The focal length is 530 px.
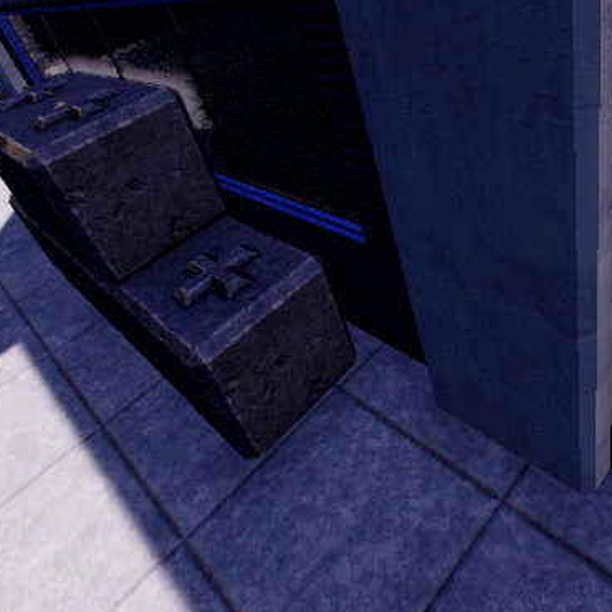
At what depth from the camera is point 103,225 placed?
10.8 feet

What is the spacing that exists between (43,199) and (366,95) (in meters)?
2.19

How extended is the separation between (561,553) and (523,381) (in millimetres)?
824

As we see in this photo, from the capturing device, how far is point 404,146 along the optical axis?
203 cm

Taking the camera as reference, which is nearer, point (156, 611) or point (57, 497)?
point (156, 611)

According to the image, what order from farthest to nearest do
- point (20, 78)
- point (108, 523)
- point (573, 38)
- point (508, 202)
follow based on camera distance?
point (20, 78)
point (108, 523)
point (508, 202)
point (573, 38)

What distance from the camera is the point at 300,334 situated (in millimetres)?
3274

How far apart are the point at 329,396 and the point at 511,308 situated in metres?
1.74

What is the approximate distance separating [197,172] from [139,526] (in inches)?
86.0

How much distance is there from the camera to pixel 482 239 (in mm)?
2047

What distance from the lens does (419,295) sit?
105 inches

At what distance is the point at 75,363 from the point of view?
4796 mm

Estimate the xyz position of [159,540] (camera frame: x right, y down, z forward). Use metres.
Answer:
(-0.81, 1.29, 3.34)

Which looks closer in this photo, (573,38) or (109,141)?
(573,38)

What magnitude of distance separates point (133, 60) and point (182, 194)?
1743 mm

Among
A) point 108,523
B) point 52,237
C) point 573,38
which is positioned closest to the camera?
point 573,38

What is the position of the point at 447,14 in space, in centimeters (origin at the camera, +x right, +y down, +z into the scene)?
(44, -91, 149)

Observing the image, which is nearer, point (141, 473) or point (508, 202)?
point (508, 202)

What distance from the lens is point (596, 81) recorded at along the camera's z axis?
1.33m

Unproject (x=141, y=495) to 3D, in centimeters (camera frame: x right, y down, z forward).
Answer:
(-100, 113, 360)

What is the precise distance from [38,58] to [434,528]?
22.8 feet

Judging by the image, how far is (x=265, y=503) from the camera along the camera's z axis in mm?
3283

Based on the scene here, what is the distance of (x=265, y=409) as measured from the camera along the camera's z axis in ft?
10.9
